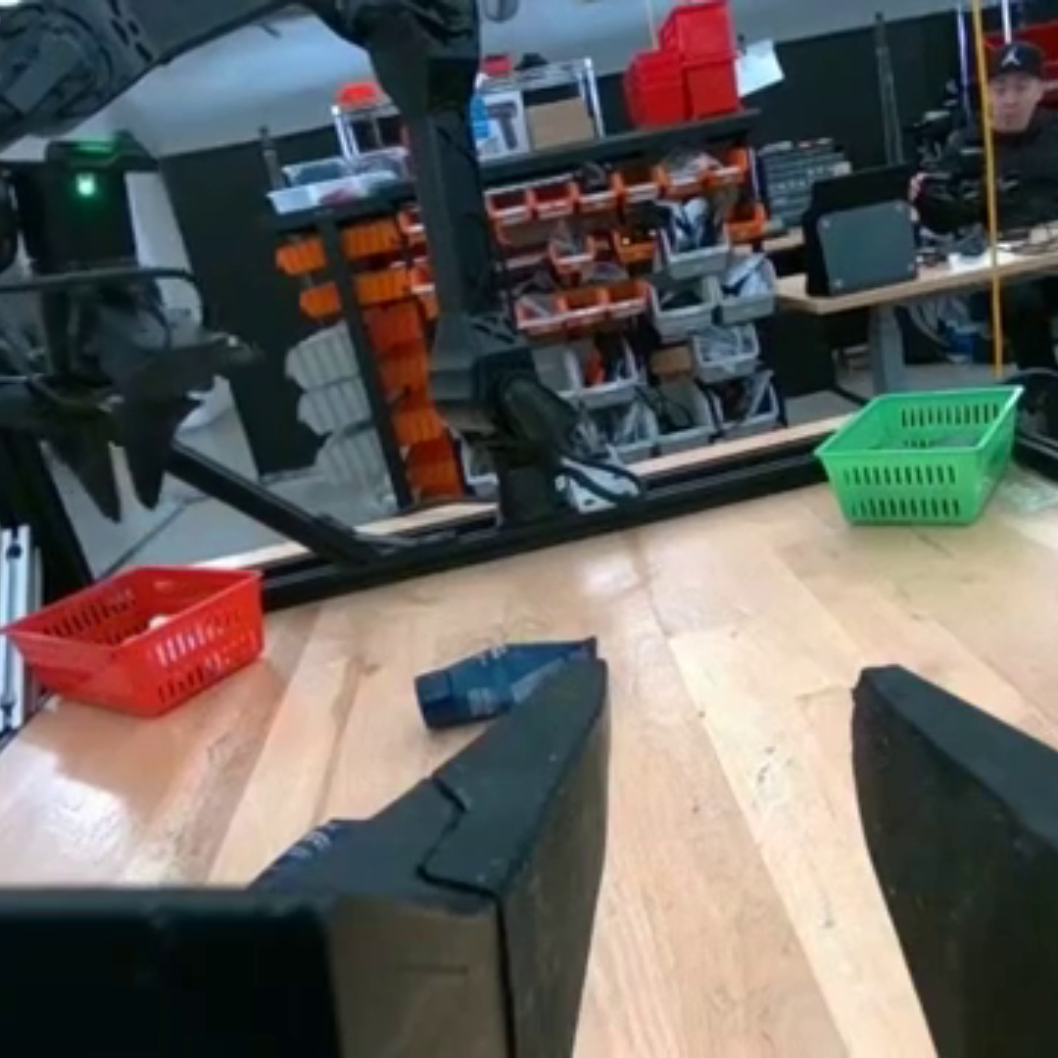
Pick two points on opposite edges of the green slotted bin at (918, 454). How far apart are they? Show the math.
Actual size: about 13.3 cm
Edge pixels: (815, 454), (1009, 454)
Size in pixels = 1009 - 815 = 194 px
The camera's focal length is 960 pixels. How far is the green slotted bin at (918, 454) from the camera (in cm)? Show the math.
Distance from the camera = focal length * actual size / size in pixels = 960 * 13.3 / 194 = 65.8 cm
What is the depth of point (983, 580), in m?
0.549
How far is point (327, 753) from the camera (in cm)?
51.1
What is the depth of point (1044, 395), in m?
0.758
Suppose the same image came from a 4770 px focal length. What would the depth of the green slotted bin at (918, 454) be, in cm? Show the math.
Distance from the camera = focal length * actual size / size in pixels = 4770 * 13.3 / 194 = 327.0 cm
